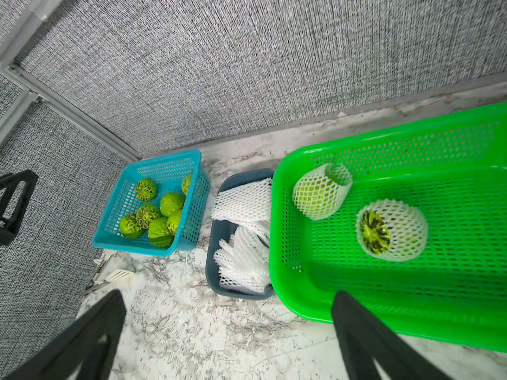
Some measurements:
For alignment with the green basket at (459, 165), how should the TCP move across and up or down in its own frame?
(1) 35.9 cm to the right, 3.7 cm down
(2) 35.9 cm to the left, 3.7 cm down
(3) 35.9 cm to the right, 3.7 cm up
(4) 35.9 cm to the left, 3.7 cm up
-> (1)
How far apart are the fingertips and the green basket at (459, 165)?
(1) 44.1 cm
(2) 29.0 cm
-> (1)
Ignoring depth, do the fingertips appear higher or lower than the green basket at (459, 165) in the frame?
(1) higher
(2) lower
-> (2)
